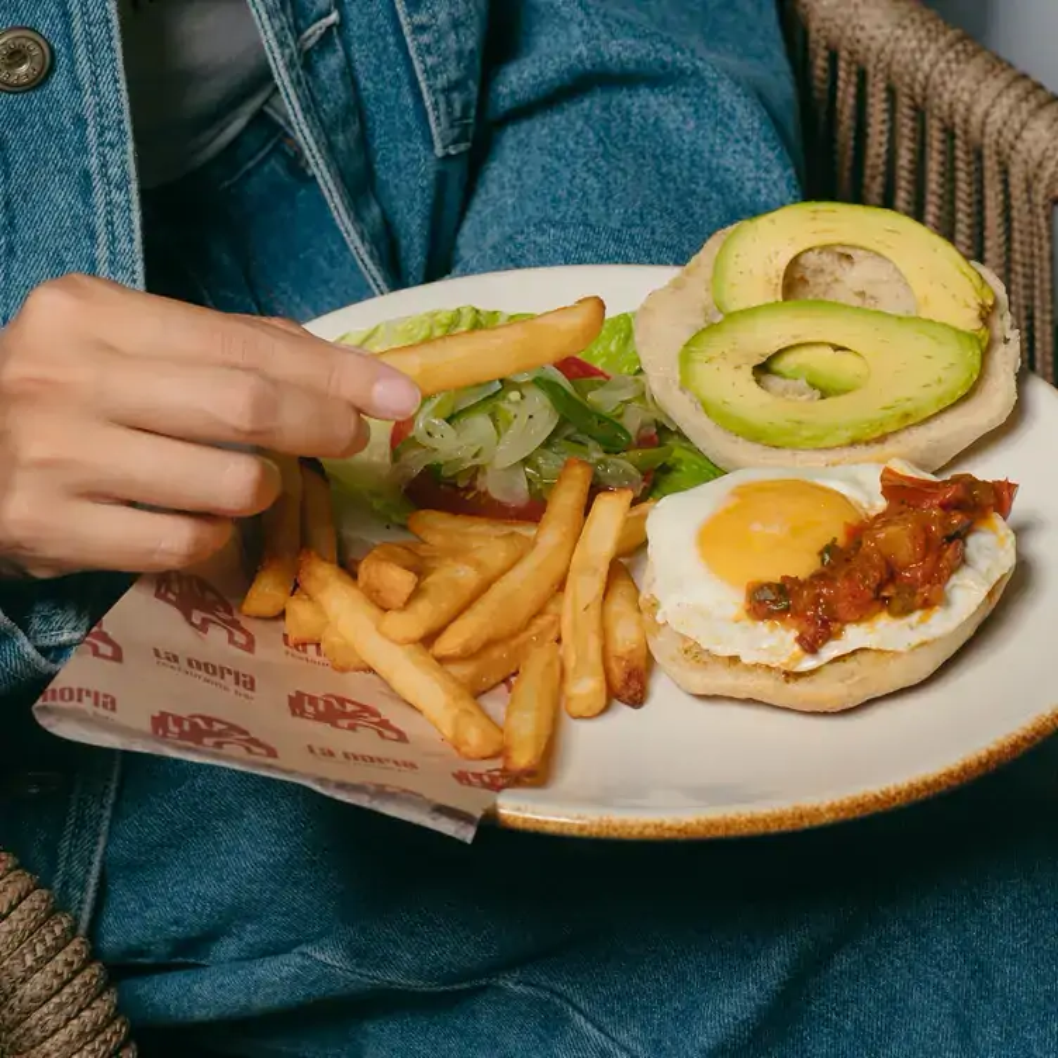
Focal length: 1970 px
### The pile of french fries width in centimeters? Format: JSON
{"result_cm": 10.5}

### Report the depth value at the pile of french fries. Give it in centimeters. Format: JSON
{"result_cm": 52.4}

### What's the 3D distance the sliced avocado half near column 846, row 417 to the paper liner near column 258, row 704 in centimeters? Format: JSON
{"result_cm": 18.8}

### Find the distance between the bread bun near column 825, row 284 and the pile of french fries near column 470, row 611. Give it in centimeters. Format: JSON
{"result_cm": 17.0}

